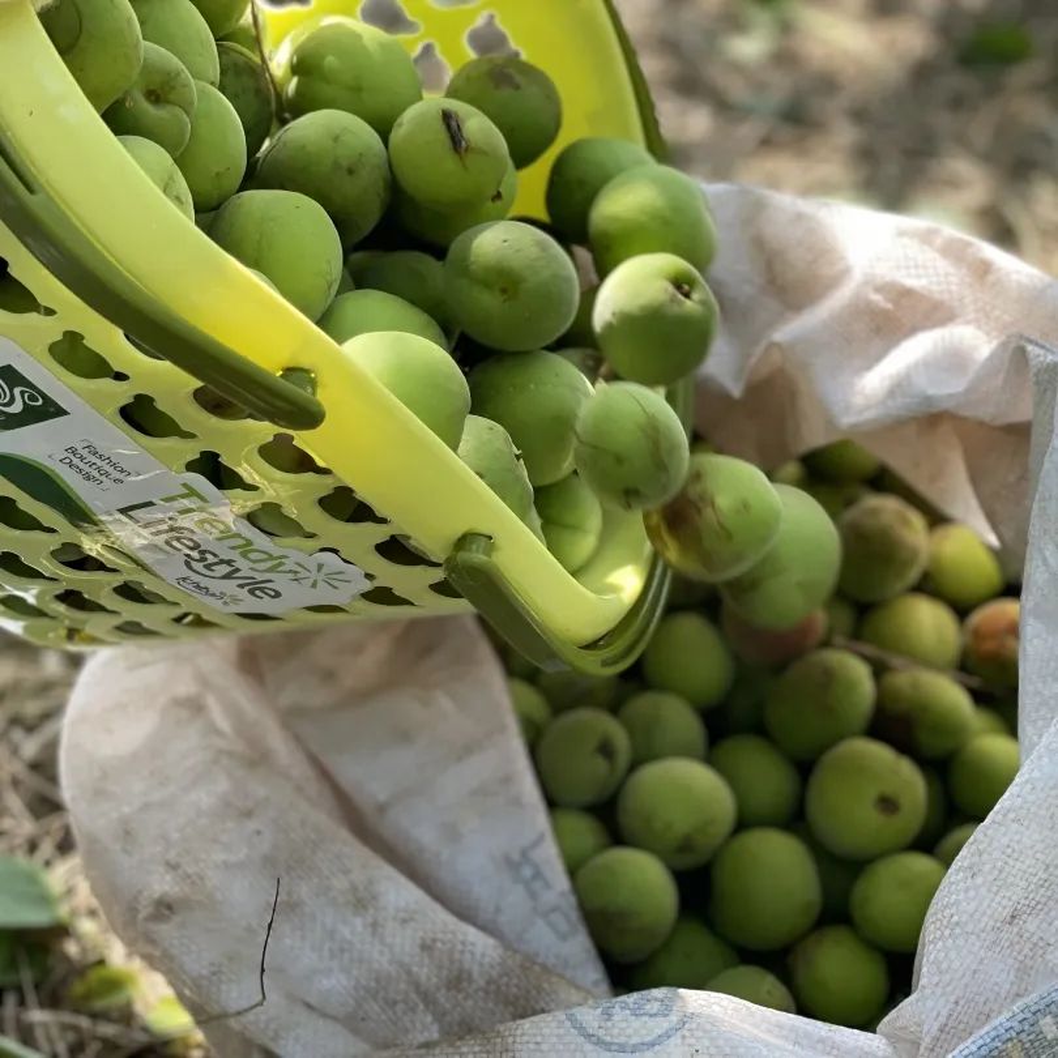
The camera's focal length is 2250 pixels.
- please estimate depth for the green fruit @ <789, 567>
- Roughly 68.4 centimetres.
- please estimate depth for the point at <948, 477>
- Roughly 73.5 centimetres.
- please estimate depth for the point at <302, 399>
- Roughly 52.1 centimetres.
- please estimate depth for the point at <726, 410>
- Roughly 77.3 centimetres.
